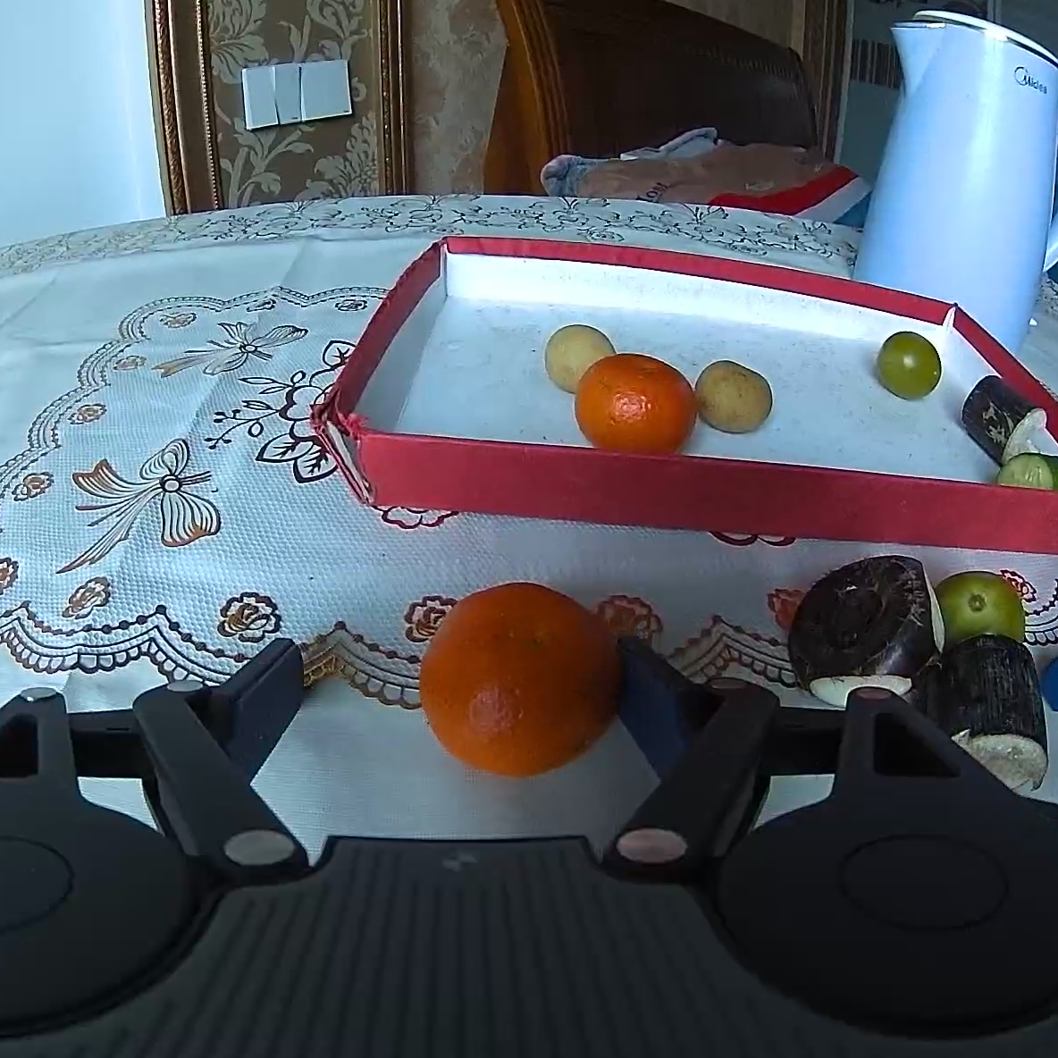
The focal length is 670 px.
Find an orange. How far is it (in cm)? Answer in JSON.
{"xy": [520, 672], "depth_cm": 12.4}
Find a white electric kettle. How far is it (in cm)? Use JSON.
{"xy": [962, 224], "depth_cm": 32.4}
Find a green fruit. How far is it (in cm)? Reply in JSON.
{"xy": [908, 365], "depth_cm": 26.8}
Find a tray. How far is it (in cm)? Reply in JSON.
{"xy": [441, 415], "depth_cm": 26.4}
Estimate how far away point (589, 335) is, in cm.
26.7
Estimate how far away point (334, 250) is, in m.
0.446
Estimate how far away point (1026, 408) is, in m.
0.220
